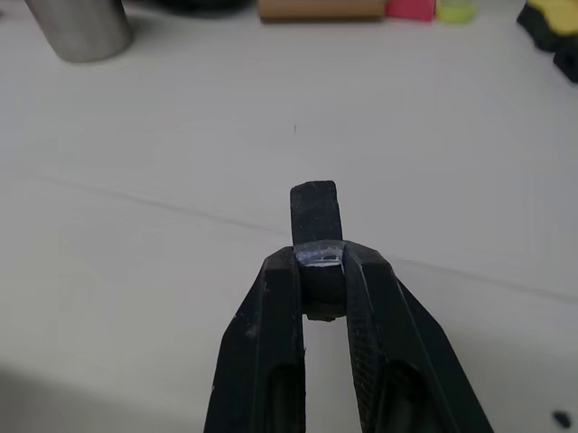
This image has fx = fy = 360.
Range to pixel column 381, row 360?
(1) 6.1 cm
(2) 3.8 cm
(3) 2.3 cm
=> 1
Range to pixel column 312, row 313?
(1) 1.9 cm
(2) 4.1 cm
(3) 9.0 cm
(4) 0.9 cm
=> 3
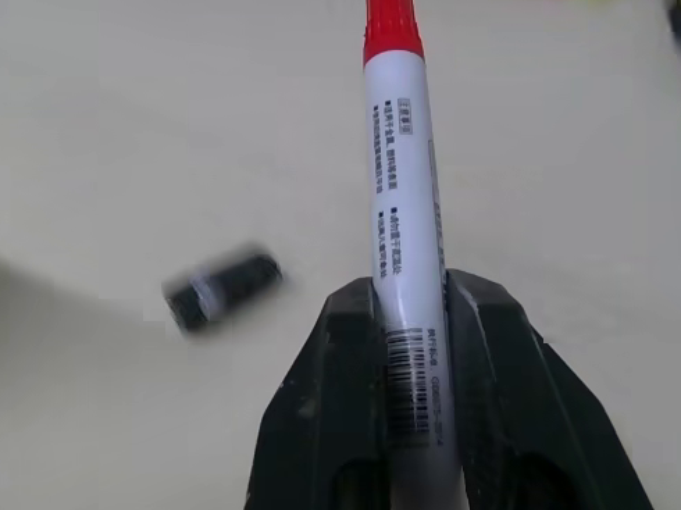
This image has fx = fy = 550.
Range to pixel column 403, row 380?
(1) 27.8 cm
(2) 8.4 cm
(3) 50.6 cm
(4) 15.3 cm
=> 2
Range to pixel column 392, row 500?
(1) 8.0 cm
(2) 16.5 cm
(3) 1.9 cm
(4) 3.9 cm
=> 1
